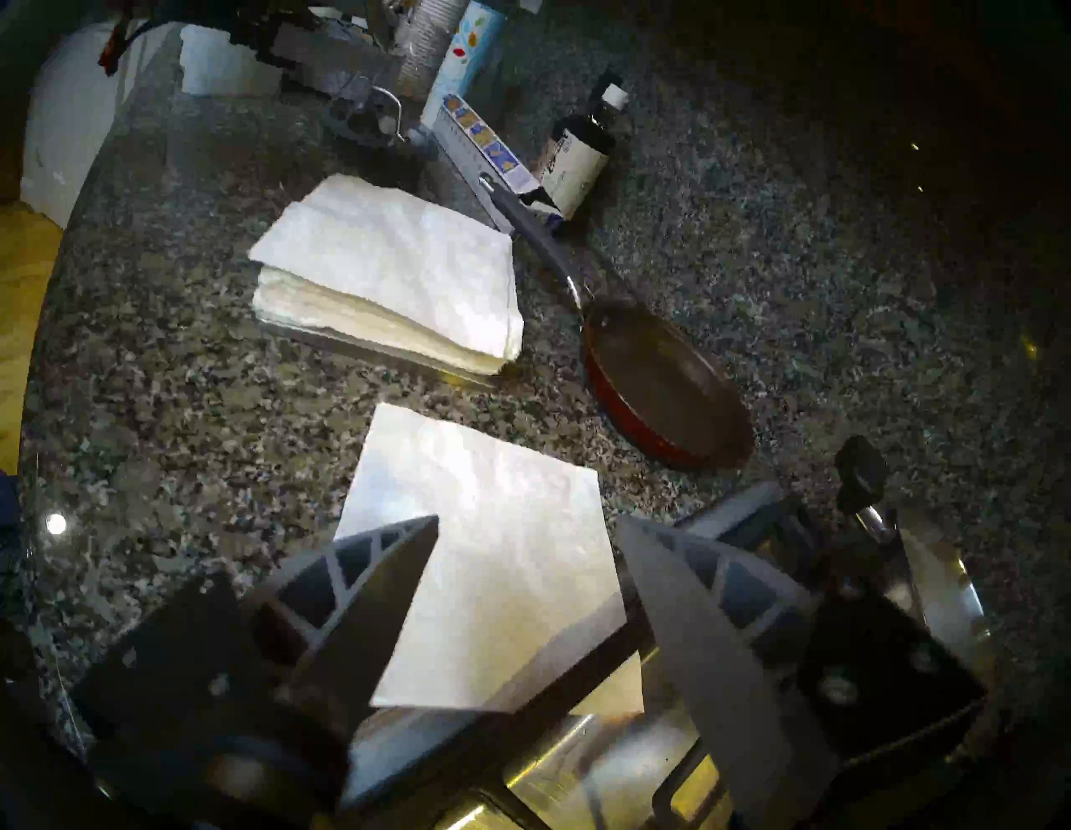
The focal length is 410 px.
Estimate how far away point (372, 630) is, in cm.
7.7
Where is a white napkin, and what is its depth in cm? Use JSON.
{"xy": [518, 592], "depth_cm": 21.5}
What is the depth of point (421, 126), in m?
0.629
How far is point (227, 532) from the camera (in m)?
0.169
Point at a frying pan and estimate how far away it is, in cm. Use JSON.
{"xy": [663, 396], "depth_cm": 41.5}
